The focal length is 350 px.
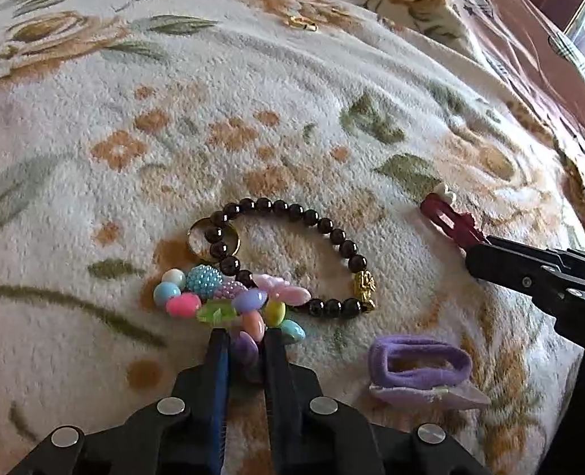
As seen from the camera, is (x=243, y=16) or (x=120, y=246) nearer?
(x=120, y=246)

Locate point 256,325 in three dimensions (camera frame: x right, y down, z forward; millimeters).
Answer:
(-12, 31, 118)

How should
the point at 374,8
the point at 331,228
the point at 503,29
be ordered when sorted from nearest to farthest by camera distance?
the point at 331,228, the point at 374,8, the point at 503,29

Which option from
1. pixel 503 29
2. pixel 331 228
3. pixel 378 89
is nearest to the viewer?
pixel 331 228

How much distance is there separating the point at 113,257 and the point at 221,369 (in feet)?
0.228

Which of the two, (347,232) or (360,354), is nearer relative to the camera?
(360,354)

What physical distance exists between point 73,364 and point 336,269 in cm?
11.5

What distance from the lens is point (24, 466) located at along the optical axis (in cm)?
4.4

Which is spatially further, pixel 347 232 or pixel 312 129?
pixel 312 129

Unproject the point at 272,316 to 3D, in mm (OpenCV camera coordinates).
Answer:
(-7, 29, 127)

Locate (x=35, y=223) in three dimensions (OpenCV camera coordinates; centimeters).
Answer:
(-11.2, -0.7, 12.4)

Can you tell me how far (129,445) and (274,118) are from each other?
7.17 inches

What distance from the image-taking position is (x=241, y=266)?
143 millimetres

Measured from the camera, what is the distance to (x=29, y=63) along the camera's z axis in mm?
166

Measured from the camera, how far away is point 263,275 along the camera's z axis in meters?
0.138

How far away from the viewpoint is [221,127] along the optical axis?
0.182 m

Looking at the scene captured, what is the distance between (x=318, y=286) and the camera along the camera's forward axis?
149 millimetres

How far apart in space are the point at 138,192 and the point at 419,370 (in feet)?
0.463

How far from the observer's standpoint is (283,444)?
6.9 cm

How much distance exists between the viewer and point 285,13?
11.77 inches

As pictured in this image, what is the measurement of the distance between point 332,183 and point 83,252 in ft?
0.412

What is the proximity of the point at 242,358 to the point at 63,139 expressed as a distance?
0.469ft

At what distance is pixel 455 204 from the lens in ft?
0.674
